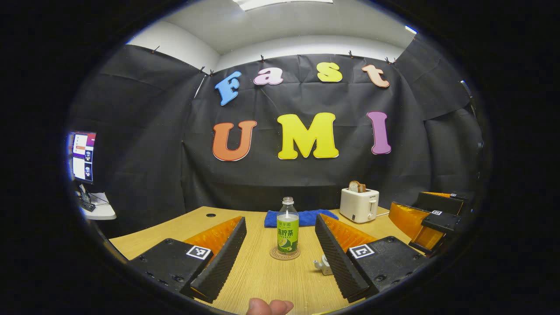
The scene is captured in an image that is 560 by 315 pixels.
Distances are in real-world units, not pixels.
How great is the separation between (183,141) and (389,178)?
4.559ft

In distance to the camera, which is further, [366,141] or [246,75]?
[246,75]

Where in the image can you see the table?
(271, 280)

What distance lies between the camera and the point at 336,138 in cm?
73.3

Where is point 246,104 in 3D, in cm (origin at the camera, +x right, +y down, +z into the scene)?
(-23.1, -43.8, 87.3)

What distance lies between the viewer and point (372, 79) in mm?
739

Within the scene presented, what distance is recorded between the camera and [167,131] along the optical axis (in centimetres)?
68.4

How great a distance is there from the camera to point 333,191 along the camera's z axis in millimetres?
712

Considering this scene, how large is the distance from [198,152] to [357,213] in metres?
0.98

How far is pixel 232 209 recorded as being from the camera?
75.4 cm

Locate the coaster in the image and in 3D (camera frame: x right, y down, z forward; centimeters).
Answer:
(282,257), at (0.8, 30.1, 30.0)

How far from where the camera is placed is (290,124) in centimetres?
78.7

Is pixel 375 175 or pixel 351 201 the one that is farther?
pixel 375 175

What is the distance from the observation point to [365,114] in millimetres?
708

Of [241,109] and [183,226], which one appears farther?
[241,109]

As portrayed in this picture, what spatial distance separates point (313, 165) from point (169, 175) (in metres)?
0.89

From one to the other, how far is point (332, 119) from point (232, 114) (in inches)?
25.48

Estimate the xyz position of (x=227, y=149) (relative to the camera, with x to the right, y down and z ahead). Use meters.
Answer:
(-0.320, -0.076, 0.810)

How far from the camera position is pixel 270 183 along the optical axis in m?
0.74
